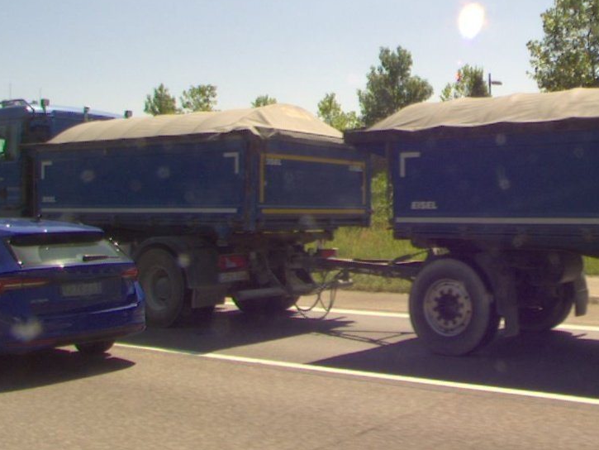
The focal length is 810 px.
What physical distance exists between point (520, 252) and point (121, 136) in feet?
20.6

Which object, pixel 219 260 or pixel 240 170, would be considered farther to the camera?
pixel 219 260

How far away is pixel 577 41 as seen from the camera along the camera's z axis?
1398 inches

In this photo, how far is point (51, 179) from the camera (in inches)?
513

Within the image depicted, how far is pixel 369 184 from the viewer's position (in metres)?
12.1

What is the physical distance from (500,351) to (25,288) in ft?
15.6

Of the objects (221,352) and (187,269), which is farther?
(187,269)

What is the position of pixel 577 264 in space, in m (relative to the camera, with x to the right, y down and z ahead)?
(3.10, 0.42, 8.73)

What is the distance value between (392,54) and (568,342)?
107ft

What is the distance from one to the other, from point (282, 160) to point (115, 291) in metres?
3.30

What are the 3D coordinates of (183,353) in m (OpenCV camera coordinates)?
(-1.21, 1.33, 9.10)

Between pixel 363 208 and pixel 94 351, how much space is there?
4370mm

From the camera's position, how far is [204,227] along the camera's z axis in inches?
467

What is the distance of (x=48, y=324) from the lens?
764 centimetres

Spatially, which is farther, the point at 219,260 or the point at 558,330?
the point at 219,260

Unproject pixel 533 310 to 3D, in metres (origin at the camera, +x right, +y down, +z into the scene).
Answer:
(3.03, 1.08, 10.21)

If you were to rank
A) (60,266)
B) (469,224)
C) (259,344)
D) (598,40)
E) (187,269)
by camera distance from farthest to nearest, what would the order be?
1. (598,40)
2. (187,269)
3. (259,344)
4. (469,224)
5. (60,266)

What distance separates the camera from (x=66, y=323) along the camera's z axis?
7715 millimetres

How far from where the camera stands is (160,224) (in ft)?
38.2

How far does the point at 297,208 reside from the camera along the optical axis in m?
10.9

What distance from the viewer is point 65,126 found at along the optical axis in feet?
46.6

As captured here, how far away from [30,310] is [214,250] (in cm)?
416

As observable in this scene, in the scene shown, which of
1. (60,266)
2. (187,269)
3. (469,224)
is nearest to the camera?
(60,266)
